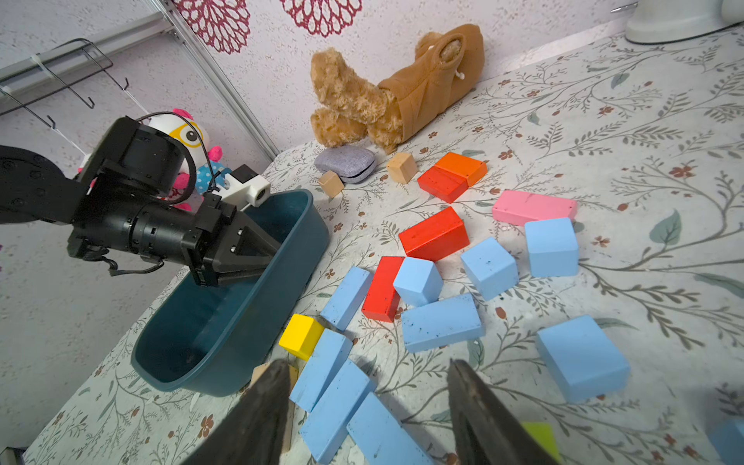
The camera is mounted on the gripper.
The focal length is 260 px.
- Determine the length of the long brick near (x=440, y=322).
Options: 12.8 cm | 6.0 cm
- 6.0 cm
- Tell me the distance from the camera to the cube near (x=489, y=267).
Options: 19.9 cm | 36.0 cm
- 19.9 cm
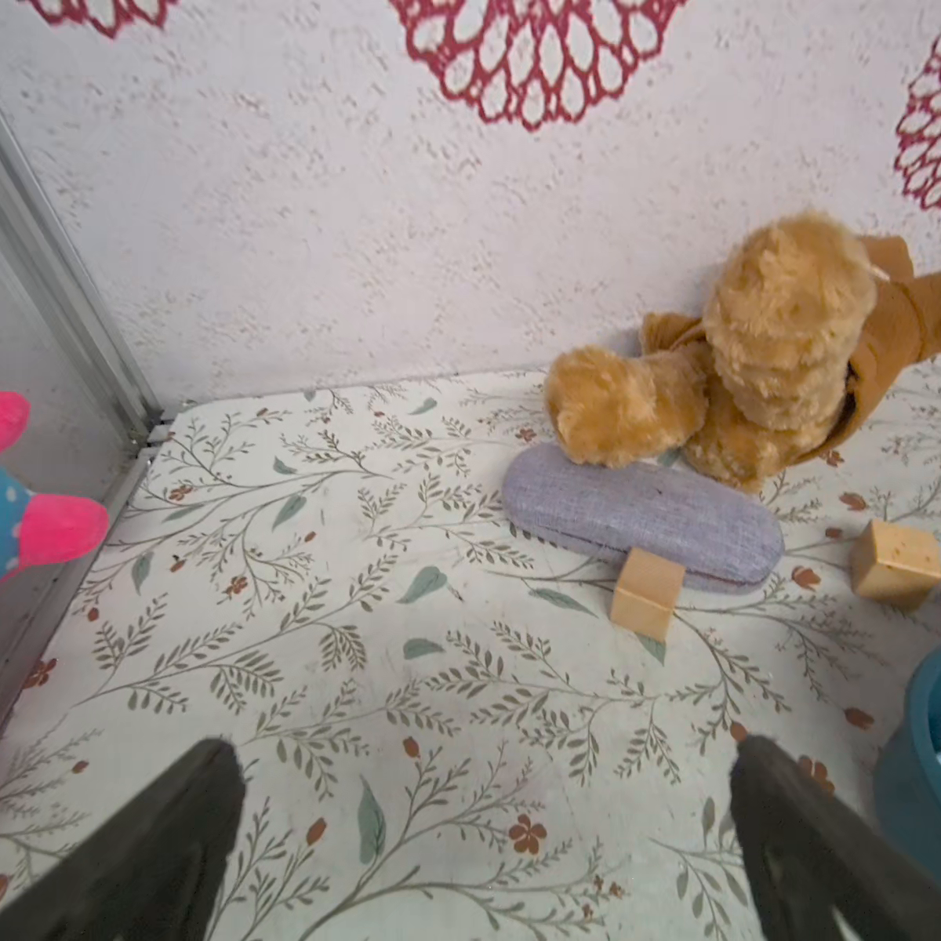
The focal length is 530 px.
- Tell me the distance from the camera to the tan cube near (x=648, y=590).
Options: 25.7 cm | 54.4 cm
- 25.7 cm
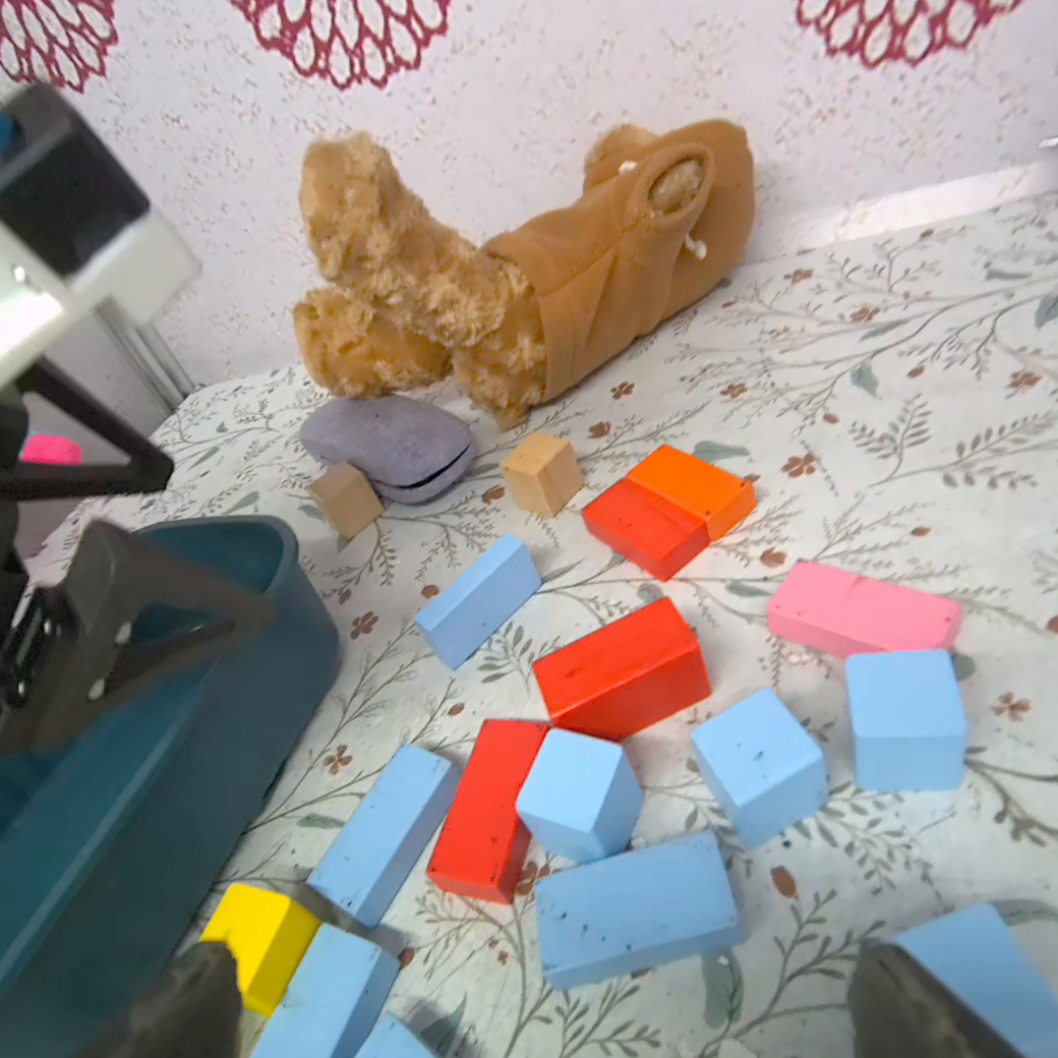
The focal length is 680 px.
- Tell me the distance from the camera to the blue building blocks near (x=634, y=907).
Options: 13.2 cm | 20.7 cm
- 20.7 cm
